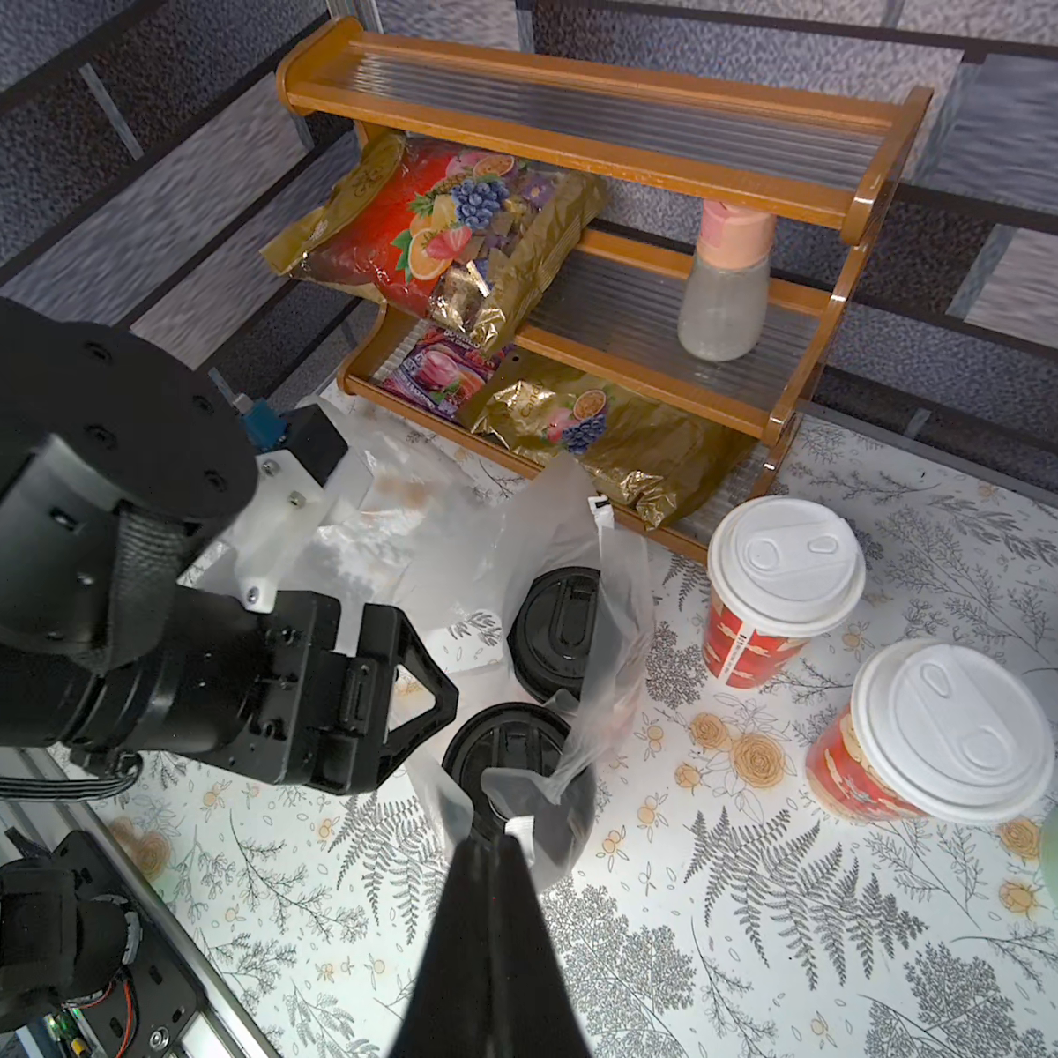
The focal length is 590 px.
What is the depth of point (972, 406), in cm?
54.9
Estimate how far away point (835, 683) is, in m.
0.494
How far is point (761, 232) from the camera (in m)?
0.392
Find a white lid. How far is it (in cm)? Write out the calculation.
Location: (786, 563)
Opposite edges: (786, 496), (786, 635)
Apparent span = 635 - 496 = 139 px
Actual span ~ 8.3 cm
Depth = focal length * actual span / apparent span = 590 * 8.3 / 139 = 35.2 cm
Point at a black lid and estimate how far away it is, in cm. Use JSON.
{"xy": [551, 633], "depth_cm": 36.7}
